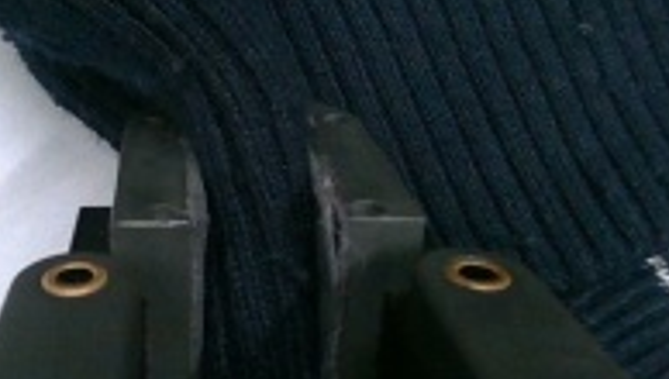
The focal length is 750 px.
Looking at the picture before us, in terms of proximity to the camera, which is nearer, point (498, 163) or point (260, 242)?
point (260, 242)

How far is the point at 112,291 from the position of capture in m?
0.073

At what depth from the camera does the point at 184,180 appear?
0.089 m

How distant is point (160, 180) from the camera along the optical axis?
88mm

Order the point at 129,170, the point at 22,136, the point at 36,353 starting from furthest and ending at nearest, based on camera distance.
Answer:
the point at 22,136 → the point at 129,170 → the point at 36,353

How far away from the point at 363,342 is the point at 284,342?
0.50 inches

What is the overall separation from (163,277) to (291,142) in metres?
0.028

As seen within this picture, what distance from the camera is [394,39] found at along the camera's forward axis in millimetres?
123

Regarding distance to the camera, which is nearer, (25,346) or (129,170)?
(25,346)

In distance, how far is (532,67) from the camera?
0.128 metres

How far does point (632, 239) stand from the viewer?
4.89 inches

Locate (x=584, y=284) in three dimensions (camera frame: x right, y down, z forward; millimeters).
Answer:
(37, 14, 121)

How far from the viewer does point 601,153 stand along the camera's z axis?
0.418ft

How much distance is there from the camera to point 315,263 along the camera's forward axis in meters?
0.097

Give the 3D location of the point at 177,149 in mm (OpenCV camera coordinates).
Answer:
(-21, -5, 96)

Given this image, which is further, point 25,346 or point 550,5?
point 550,5

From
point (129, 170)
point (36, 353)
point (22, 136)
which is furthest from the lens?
point (22, 136)

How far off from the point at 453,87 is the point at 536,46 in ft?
0.052

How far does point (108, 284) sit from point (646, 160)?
0.298 ft

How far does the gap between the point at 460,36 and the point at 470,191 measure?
26mm

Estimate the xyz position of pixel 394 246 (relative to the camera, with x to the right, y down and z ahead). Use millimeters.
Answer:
(6, 6, 85)

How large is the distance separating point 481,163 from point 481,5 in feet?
0.086

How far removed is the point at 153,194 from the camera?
0.086 m
